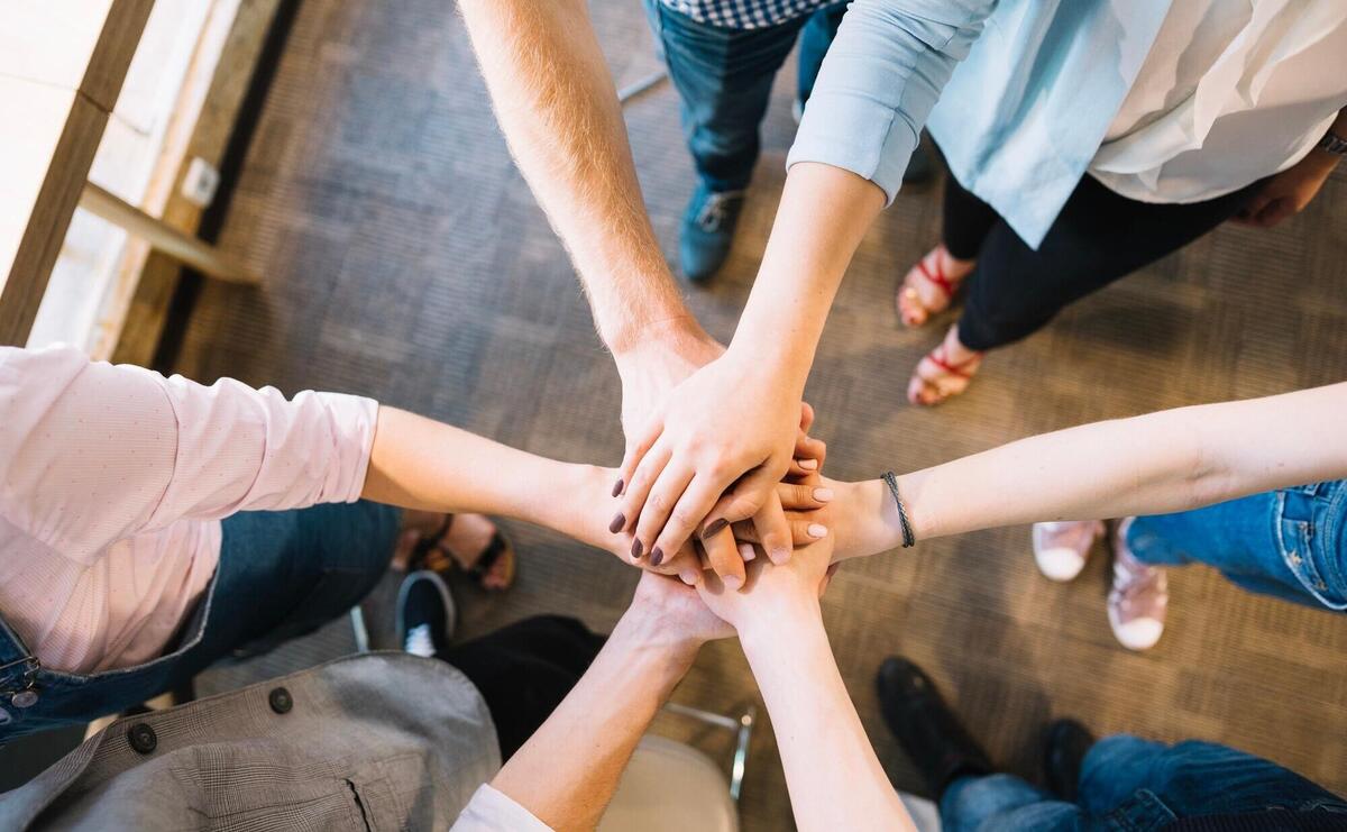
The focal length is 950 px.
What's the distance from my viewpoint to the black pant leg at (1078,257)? 47.2 inches
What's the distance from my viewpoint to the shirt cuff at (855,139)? 36.3 inches
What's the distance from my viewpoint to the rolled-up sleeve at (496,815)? 38.1 inches
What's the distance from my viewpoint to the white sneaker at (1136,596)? 61.3 inches
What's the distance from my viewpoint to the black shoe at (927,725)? 59.8 inches
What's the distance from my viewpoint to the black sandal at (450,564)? 67.1 inches
